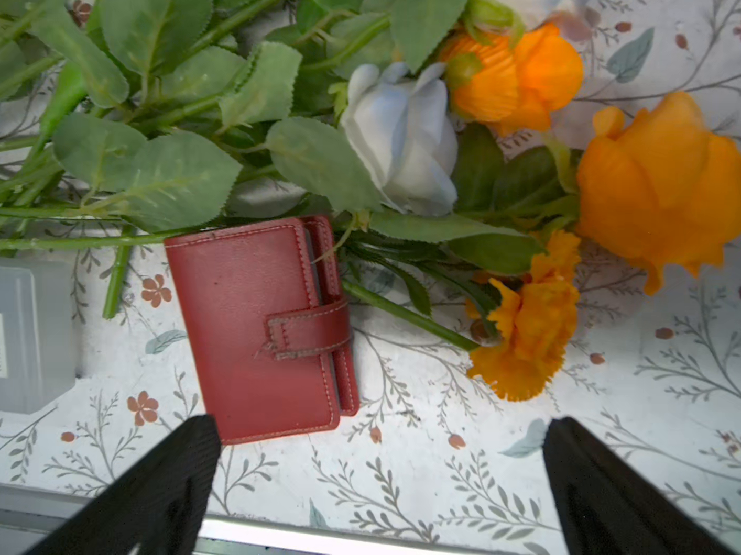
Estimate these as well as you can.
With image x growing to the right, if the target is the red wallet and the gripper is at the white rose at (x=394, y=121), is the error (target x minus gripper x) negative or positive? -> Negative
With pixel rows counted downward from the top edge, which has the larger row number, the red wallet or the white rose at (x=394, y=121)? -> The red wallet
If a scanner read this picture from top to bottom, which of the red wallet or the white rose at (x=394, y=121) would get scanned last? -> The red wallet
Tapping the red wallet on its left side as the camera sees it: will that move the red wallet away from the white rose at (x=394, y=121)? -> No
